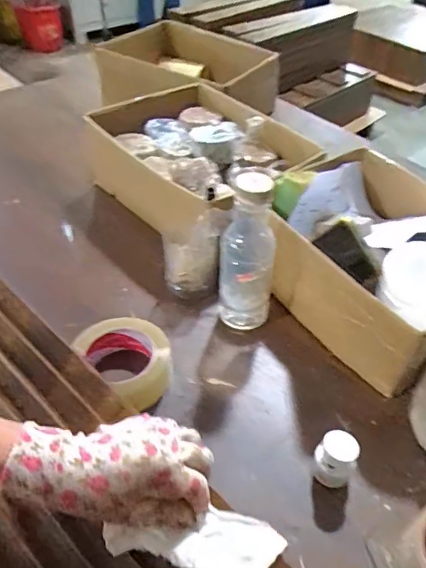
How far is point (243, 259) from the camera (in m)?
0.556
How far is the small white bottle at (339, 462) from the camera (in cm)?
48.6
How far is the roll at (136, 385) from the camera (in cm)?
56.3
